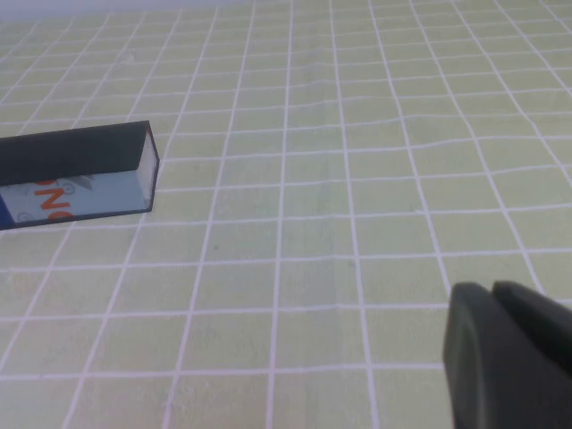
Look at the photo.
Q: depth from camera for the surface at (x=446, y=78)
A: 53.0 centimeters
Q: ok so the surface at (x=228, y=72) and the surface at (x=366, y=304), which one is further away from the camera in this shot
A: the surface at (x=228, y=72)
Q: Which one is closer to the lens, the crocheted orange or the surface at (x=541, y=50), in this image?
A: I'd need a view that shows the crocheted orange, and this one doesn't.
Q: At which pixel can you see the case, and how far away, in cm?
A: (x=77, y=179), 37.2 centimeters
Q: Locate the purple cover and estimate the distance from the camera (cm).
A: This image doesn't seem to have a purple cover in it.
